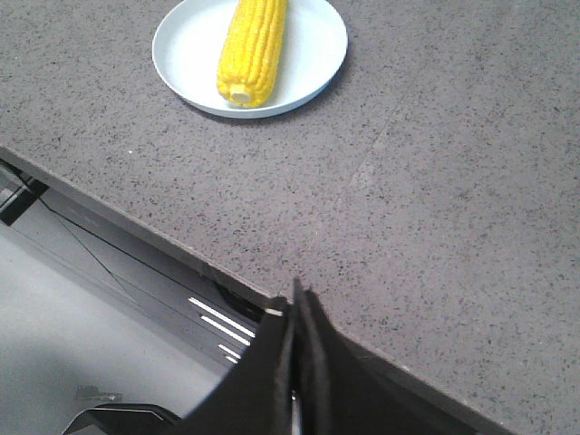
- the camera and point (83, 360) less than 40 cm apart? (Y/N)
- N
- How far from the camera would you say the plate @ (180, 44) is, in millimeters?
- 445 mm
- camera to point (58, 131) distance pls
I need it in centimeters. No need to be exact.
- 40 cm
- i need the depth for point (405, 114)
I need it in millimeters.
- 398 mm
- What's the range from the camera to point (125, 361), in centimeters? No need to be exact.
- 105 cm
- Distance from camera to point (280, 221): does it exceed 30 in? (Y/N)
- N
